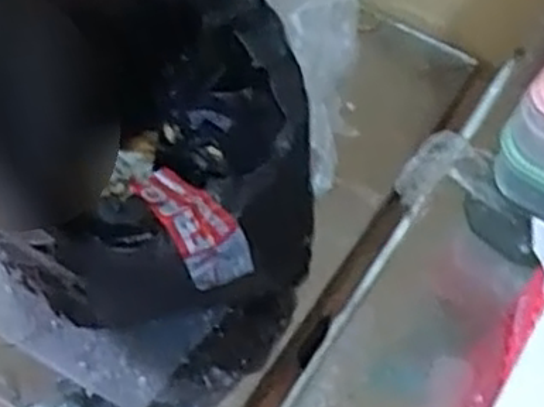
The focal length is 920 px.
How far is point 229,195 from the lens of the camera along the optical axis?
2.117 ft

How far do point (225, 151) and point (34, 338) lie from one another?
223mm

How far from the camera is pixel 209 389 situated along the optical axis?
29.99 inches

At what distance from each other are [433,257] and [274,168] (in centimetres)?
15.1

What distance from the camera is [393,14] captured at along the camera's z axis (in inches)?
40.42

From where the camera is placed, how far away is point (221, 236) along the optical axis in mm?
631

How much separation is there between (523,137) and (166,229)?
24.8 centimetres

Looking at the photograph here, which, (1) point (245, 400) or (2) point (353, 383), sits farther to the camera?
(1) point (245, 400)

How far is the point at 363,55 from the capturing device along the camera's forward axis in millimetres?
1017

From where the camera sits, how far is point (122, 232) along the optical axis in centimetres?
60.5

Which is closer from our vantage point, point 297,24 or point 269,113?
point 269,113

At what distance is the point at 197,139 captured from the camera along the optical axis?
0.72 m

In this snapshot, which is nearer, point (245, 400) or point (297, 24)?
point (245, 400)

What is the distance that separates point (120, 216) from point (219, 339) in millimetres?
211

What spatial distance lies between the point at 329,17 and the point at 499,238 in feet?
1.35

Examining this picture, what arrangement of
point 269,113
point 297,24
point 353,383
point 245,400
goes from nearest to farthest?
point 353,383
point 269,113
point 245,400
point 297,24

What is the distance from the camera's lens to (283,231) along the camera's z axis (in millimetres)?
770

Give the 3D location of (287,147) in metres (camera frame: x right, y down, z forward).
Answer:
(0.011, -0.039, 0.655)

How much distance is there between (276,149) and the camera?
0.65 meters

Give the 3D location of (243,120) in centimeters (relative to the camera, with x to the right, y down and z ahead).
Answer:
(-2.1, -6.2, 70.5)

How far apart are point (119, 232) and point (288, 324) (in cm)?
24.2

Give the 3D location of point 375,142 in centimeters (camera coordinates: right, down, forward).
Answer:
(11.6, -6.8, 104.0)

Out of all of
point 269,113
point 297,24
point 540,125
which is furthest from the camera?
point 297,24
